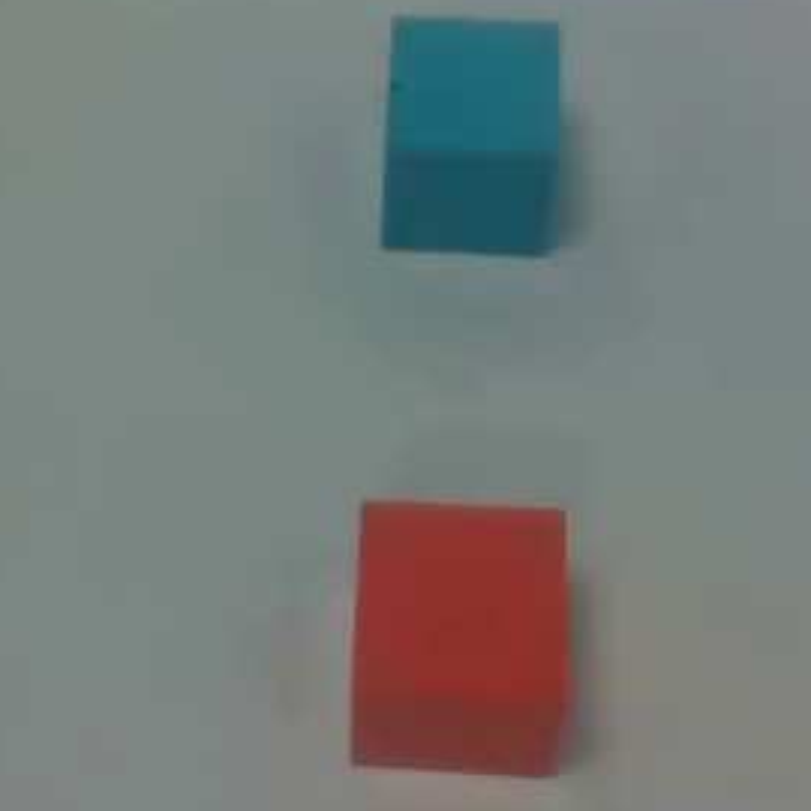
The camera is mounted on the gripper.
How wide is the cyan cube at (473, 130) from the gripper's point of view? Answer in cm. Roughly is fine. 4 cm.
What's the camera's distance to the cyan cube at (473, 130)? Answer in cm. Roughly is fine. 41 cm.
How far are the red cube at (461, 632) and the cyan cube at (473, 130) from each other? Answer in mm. 125 mm.
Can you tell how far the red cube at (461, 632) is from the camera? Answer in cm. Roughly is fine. 35 cm.
